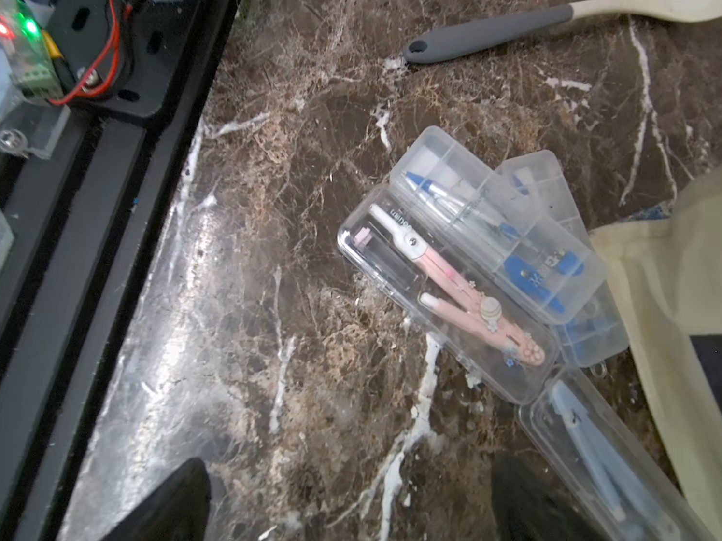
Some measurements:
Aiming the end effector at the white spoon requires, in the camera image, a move up.
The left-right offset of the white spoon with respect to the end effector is 2.6 in to the right.
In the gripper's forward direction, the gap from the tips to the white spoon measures 8.1 in.
